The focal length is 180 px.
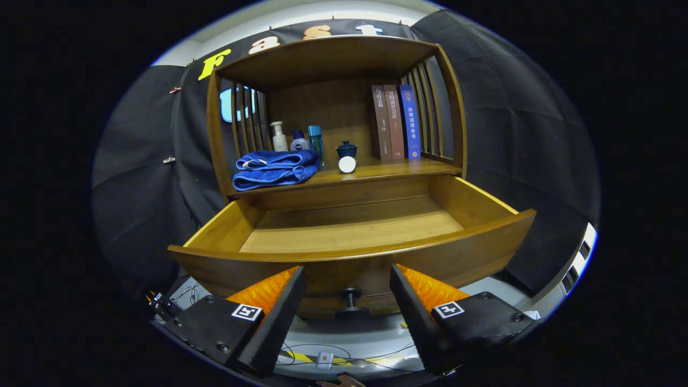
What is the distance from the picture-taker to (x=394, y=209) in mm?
428

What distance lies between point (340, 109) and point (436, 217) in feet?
1.816

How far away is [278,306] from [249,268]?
0.085 m

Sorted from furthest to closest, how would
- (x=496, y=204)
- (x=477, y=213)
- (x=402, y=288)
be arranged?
(x=477, y=213), (x=496, y=204), (x=402, y=288)

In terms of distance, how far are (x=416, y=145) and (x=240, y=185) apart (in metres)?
0.493

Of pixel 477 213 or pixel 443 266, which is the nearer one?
pixel 443 266

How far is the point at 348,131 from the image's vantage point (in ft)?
2.081

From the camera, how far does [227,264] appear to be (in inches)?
5.59

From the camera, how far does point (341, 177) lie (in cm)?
36.0

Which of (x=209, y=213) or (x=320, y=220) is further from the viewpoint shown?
(x=209, y=213)

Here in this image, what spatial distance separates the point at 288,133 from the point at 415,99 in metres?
0.494

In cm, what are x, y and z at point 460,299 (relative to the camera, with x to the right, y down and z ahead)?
(6.8, 6.9, 7.4)

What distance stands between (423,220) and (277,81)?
0.678m

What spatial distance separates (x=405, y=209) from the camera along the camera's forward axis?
16.57 inches

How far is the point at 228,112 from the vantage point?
0.793 metres

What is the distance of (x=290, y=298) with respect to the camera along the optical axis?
0.097 m

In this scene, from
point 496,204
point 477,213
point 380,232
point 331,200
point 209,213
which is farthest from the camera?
point 209,213

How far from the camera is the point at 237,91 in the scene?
35.6 centimetres

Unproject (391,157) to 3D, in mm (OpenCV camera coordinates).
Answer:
(131, -151, 508)

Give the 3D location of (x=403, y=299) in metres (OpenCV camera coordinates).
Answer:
(0.039, 0.078, 0.099)

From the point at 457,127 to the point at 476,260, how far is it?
31.4 centimetres

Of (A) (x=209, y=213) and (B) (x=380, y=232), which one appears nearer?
(B) (x=380, y=232)

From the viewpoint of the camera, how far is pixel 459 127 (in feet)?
0.950
